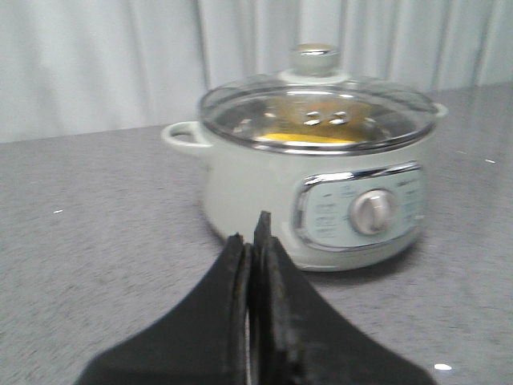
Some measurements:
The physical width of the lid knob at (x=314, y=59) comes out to 0.045 metres.
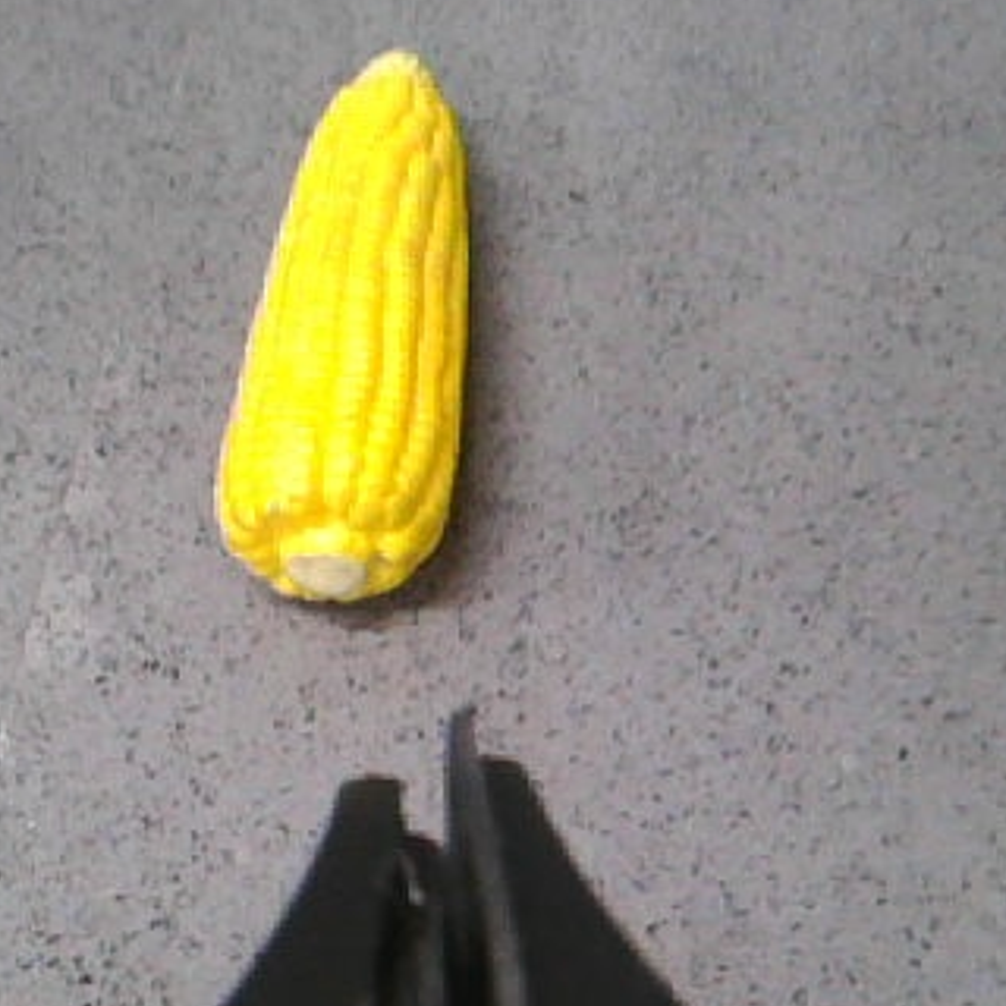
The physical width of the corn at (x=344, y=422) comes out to 0.047 metres.
